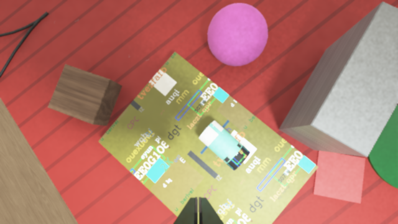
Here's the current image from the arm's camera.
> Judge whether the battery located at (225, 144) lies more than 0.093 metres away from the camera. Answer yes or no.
Yes.
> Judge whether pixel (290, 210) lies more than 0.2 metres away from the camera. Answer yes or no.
Yes.
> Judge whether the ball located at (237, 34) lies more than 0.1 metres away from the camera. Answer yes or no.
Yes.
